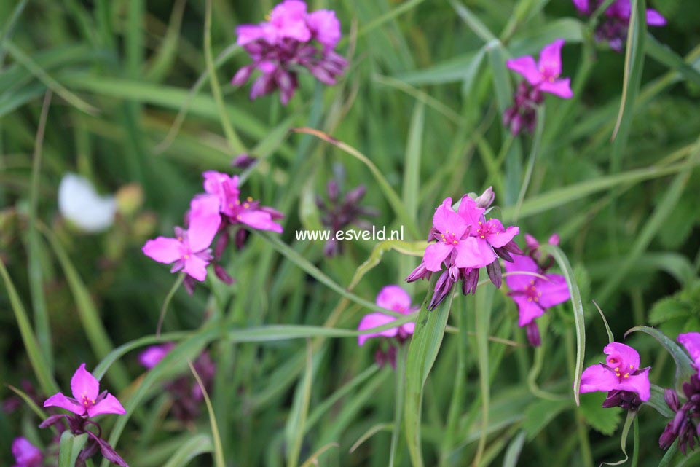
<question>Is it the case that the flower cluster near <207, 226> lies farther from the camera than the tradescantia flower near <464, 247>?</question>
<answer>Yes.</answer>
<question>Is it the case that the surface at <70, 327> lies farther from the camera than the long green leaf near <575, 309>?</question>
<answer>Yes.</answer>
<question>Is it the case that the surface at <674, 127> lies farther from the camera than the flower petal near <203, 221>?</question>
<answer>Yes.</answer>
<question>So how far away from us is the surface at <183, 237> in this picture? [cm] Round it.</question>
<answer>Its depth is about 42 cm.</answer>
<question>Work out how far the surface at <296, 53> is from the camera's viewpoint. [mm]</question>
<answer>It's about 471 mm away.</answer>
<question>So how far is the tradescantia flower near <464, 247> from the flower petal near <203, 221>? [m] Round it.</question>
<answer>roughly 0.12 m</answer>
